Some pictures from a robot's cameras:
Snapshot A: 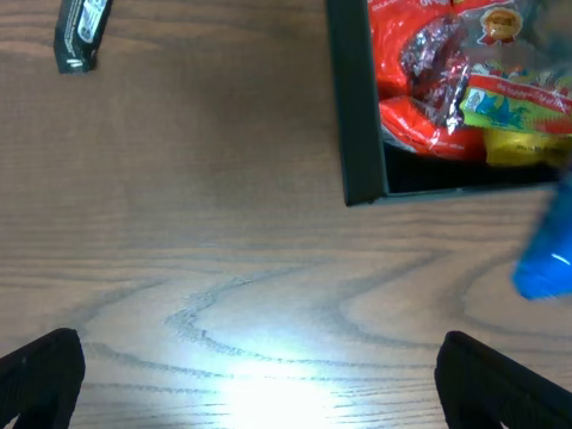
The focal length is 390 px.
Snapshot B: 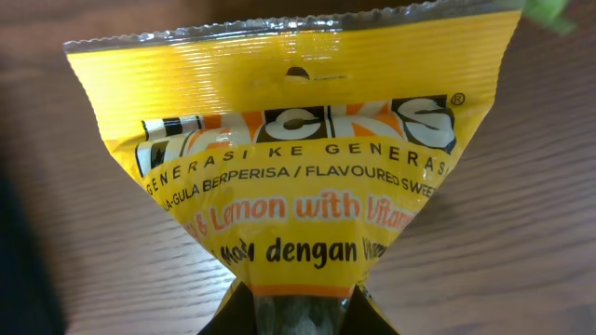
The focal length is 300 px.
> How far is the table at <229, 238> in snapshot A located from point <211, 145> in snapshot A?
approximately 2.9 in
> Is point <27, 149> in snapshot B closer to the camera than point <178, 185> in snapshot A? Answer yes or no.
yes
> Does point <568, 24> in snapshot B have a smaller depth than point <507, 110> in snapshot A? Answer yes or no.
yes
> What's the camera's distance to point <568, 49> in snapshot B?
approximately 5.3 in
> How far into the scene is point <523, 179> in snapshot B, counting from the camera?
approximately 5.8 in
